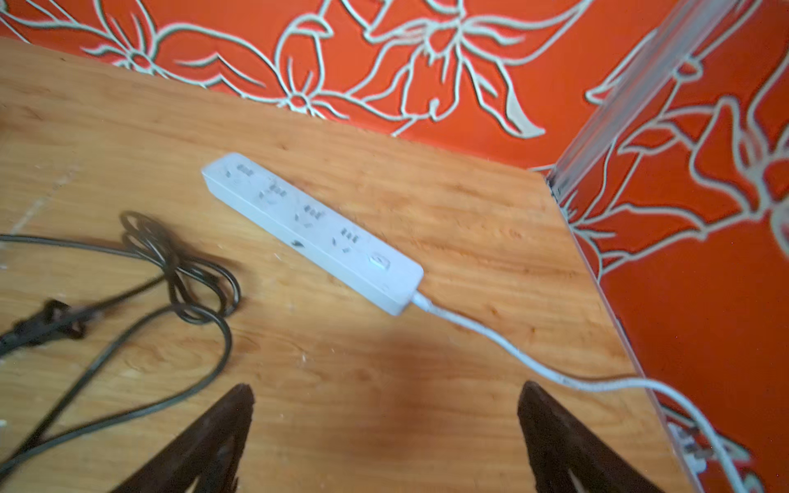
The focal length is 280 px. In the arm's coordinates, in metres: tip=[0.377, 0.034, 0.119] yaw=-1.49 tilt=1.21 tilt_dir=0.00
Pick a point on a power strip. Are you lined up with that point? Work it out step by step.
Power strip: pixel (321, 235)
Where the gripper would land if it went straight down: (349, 451)
Offset right in the picture ~ -0.043 m
Offset up in the picture ~ 0.148 m
Picture right, in the arm's axes = (cos(yaw), sin(yaw)) = (cos(-1.49), sin(-1.49)) = (0.081, -0.997)
Picture up, in the arm's axes = (-sin(yaw), cos(yaw)) = (0.997, 0.081)
Move = offset right * picture right + offset up * picture up = -0.043 * (0.081, -0.997) + 0.148 * (0.997, 0.081) = (0.144, 0.055) m
Target = tip + move = (0.377, 0.034) + (0.144, 0.055) = (0.521, 0.089) m
Length of the move = sqrt(0.144**2 + 0.055**2) = 0.154 m
Lined up (within 0.02 m)? 0.154 >= 0.02, so no
